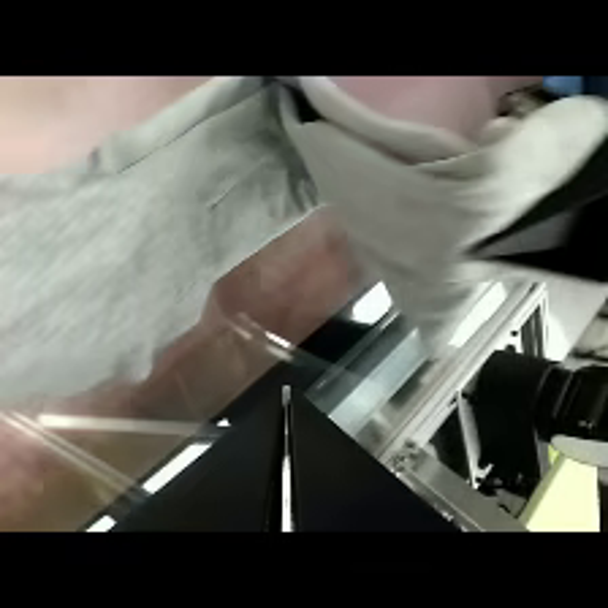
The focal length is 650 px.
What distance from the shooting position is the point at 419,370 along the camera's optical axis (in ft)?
2.251

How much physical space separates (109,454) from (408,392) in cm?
34.1

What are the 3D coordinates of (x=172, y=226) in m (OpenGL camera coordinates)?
(-0.071, 0.056, -0.415)

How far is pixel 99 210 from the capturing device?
376mm

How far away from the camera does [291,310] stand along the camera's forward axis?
0.551 m

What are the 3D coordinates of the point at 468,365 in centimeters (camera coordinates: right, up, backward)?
(20.9, -5.7, -73.7)

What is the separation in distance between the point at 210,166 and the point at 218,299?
0.104 m

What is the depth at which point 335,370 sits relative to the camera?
0.603 metres

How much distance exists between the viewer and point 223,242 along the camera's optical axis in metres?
0.451

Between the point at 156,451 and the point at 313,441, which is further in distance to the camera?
the point at 156,451

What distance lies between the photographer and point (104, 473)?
0.443m

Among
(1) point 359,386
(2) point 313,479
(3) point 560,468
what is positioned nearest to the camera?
(2) point 313,479

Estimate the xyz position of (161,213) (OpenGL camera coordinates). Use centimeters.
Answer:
(-7.6, 6.4, -40.8)

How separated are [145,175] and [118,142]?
0.026 meters

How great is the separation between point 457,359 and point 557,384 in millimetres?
108

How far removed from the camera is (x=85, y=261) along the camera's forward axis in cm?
37.6

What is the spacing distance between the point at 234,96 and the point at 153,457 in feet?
0.851

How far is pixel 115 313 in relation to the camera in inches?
15.69

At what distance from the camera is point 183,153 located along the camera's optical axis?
1.351 feet

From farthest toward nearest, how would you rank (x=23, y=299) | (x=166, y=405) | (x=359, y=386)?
(x=359, y=386)
(x=166, y=405)
(x=23, y=299)

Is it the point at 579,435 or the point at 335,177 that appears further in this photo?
the point at 579,435

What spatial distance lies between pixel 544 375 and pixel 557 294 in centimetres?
24.7

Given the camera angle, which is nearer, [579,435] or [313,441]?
[313,441]
